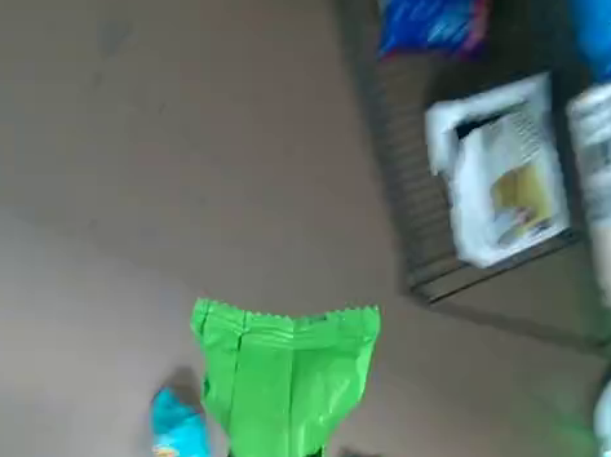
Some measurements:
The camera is 0.476 metres above the tabletop.
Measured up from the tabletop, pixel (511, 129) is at 0.059 metres.
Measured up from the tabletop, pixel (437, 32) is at 0.045 metres.
